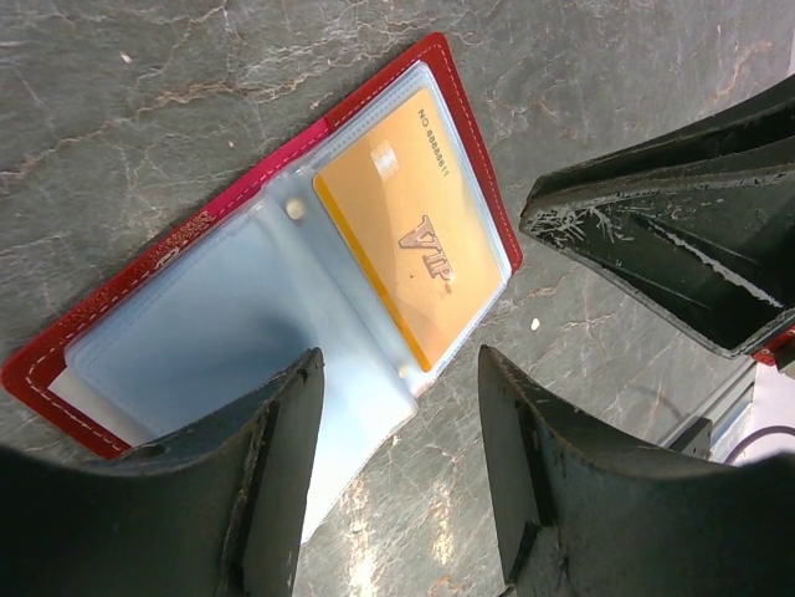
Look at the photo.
In order to be centred horizontally, the red cover at (31, 370) would have to be shifted to the right.
the depth move for the red cover at (31, 370) to reach the orange credit card, relative to the camera, is farther
Horizontal move in the image needed to bring the orange credit card to the red cover at (31, 370): left.
